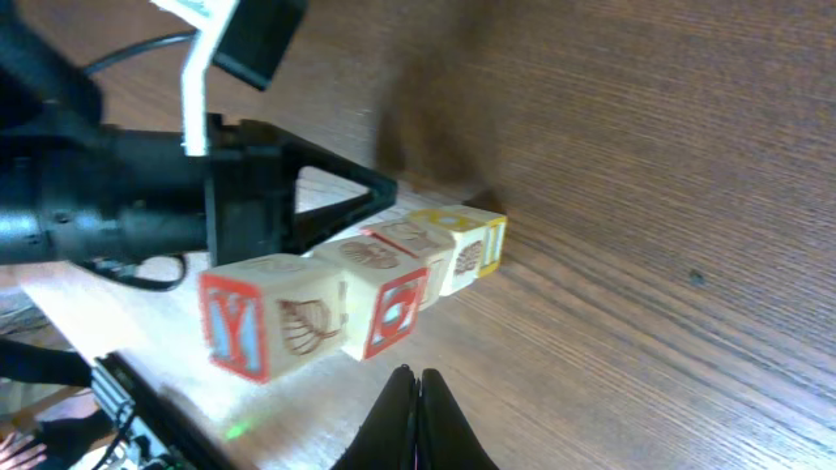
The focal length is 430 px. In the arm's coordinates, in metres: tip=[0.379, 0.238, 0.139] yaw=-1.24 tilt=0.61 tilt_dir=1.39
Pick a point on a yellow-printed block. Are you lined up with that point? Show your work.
Yellow-printed block: at (494, 221)
Going straight down, the gripper lands at: (563, 267)
Gap right in the picture ≈ -0.030 m
Gap up in the picture ≈ 0.024 m
Picture right, in the arm's axes = (cos(yaw), sin(yaw)) = (cos(-1.24), sin(-1.24)) = (0.325, -0.946)
Picture up, in the arm's axes = (-sin(yaw), cos(yaw)) = (0.946, 0.325)
Move = gap right × picture right + gap up × picture up = -0.030 × (0.325, -0.946) + 0.024 × (0.946, 0.325) = (0.013, 0.036) m
New position = tip + move = (0.379, 0.238) + (0.013, 0.036) = (0.392, 0.274) m
Distance to move = √(0.013² + 0.036²) = 0.038 m
Lined up (within 0.02 m)? 0.038 ≥ 0.02, so no
